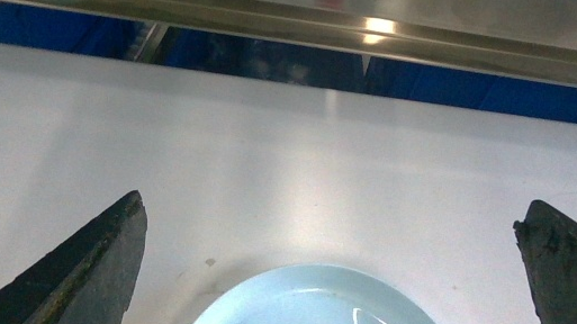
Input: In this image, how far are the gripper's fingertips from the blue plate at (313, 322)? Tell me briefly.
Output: Approximately 206 mm.
